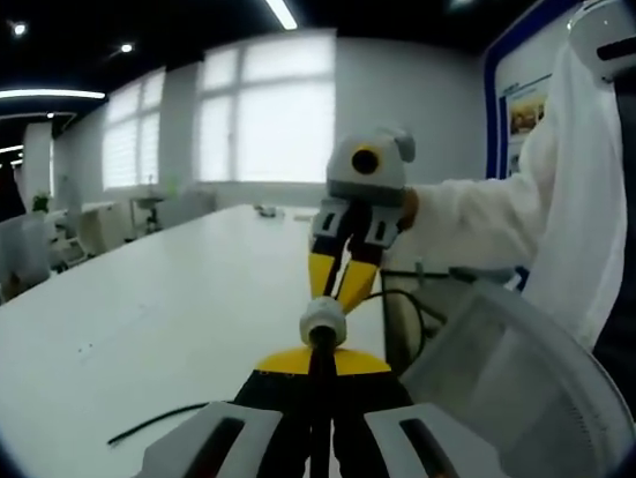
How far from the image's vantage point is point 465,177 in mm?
2073

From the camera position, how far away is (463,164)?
204.3cm

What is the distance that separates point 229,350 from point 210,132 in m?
2.699

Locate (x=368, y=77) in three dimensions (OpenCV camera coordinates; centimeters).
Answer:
(49.5, -158.4, 199.3)

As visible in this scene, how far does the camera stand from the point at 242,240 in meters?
1.124

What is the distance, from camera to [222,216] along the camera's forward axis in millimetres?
1674

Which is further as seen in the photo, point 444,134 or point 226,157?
point 226,157

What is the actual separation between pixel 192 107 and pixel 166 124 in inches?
17.99

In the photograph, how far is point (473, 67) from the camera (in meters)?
1.700

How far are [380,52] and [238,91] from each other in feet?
5.178

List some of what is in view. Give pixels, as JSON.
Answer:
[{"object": "blue-framed wall board", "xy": [522, 107]}]

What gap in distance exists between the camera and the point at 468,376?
0.223m

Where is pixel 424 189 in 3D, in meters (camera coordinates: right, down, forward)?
(0.136, -0.063, 0.289)

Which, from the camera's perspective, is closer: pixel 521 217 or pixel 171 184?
pixel 521 217

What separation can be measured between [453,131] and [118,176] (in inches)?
178.87

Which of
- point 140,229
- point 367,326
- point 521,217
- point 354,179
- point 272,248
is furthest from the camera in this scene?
point 140,229

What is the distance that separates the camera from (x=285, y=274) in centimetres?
78.7

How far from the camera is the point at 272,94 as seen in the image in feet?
7.281
